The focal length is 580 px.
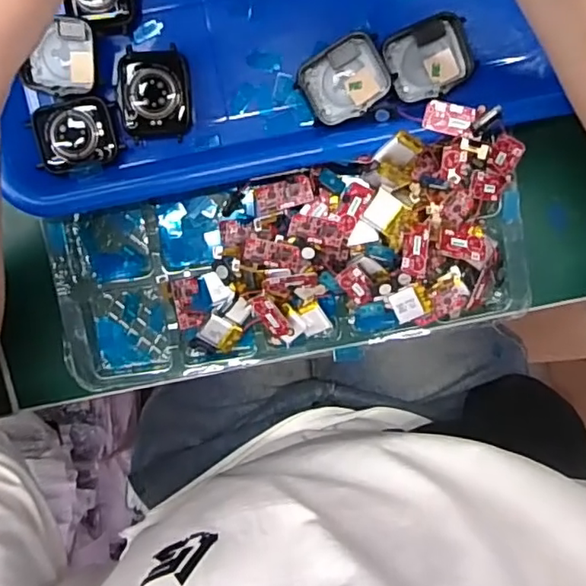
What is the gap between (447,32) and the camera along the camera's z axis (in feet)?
0.989

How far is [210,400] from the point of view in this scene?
51.3 centimetres

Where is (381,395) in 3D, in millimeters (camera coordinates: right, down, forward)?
(75, 86, 493)

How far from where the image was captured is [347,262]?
0.319 metres

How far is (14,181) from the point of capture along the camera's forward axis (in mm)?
298

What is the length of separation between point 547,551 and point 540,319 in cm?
62.8

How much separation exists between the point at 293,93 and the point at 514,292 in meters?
0.165

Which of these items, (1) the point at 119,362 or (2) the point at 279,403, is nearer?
(1) the point at 119,362

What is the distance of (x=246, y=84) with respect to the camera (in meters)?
0.311

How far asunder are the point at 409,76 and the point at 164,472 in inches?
14.25

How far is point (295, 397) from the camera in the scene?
1.609 feet

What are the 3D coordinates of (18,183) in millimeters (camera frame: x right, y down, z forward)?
(-140, -56, 298)

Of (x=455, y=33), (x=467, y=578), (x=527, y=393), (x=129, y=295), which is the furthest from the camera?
(x=527, y=393)

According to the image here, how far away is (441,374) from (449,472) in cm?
18.8

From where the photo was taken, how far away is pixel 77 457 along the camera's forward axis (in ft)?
2.863

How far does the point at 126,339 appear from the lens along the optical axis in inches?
13.67

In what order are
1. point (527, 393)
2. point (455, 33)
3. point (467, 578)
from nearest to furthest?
point (467, 578) < point (455, 33) < point (527, 393)

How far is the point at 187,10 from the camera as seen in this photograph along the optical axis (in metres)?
0.304

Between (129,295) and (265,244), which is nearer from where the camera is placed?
(265,244)

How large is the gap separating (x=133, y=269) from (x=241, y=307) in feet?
0.215

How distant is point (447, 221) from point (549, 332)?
58.8 centimetres

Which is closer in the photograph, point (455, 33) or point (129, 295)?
point (455, 33)

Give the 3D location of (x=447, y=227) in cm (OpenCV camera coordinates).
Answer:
(8.2, -3.4, 31.0)
